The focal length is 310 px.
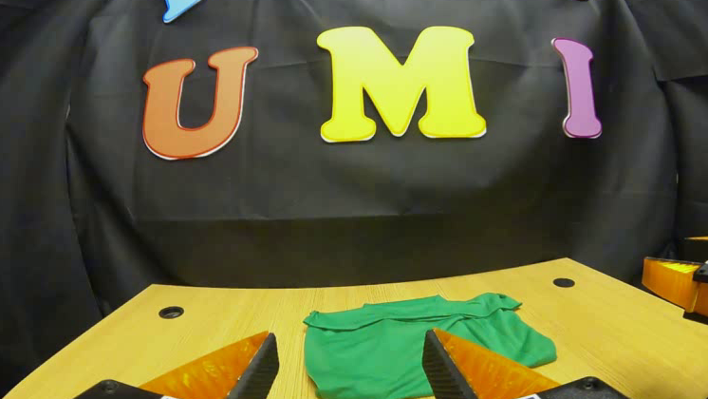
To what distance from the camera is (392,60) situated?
1.825ft

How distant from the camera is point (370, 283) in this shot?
609 millimetres

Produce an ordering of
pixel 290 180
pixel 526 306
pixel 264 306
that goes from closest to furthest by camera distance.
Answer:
pixel 526 306 → pixel 264 306 → pixel 290 180

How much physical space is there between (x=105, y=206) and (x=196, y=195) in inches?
11.13

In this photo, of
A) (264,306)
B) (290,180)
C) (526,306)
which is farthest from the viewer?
(290,180)

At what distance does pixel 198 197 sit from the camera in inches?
22.42

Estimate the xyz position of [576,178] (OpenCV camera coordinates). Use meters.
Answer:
(0.515, -0.065, 0.566)

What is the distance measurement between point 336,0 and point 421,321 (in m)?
0.755

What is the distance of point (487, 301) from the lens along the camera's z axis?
47.0 centimetres

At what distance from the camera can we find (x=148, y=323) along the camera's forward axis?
15.85 inches

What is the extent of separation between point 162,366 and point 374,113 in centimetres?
60.7

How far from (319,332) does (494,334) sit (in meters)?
0.264

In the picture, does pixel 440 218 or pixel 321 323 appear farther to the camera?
pixel 440 218

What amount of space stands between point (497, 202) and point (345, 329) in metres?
0.410

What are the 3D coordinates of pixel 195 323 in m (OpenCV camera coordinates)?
(-0.272, 0.236, 0.428)

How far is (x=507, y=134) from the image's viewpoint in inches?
22.09

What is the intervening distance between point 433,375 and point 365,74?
1.905ft

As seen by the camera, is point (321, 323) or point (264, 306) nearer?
point (321, 323)

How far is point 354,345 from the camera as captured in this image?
38.0cm

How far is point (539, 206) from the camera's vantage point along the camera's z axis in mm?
586

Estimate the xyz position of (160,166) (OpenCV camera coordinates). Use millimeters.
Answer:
(-418, -86, 560)

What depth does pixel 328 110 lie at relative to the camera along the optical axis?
22.43 inches
